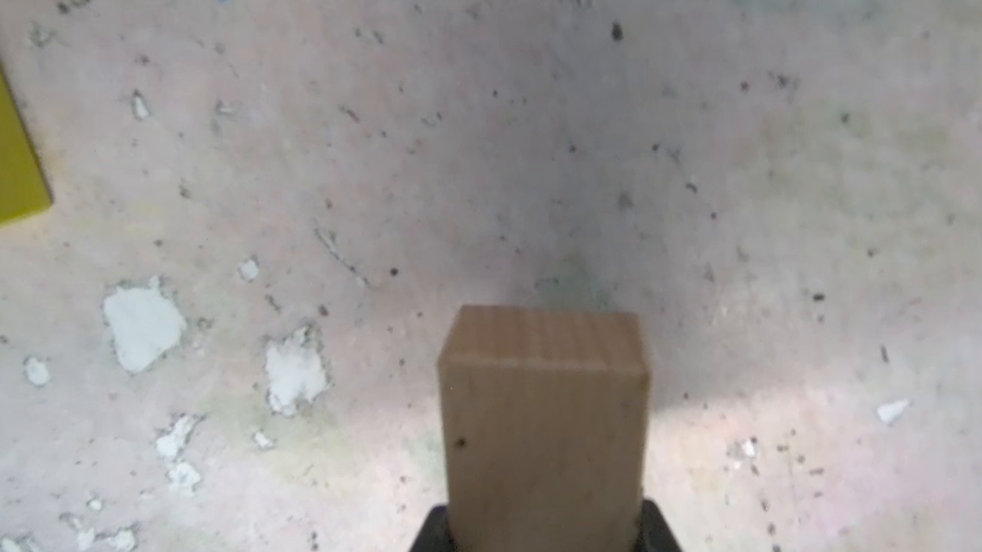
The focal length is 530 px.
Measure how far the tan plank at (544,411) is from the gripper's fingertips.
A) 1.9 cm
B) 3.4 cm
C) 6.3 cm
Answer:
B
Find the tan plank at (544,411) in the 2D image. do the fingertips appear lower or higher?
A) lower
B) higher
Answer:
A
